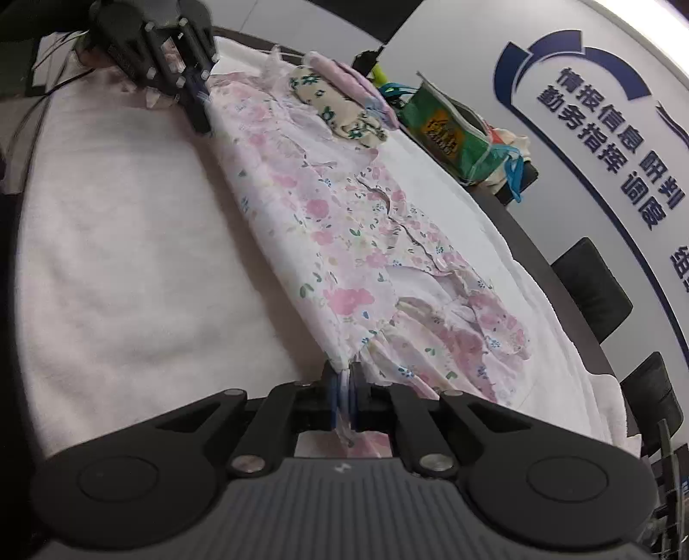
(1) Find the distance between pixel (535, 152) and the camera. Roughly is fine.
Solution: I'd say 2.05 meters.
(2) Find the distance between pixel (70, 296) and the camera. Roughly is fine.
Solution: I'd say 0.11 meters.
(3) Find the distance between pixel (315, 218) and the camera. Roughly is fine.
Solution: I'd say 0.23 meters.
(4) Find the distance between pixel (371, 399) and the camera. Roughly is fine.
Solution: I'd say 0.10 meters.
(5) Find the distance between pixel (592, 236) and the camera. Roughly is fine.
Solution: I'd say 1.87 meters.
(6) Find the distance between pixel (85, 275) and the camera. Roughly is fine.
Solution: I'd say 0.12 meters.
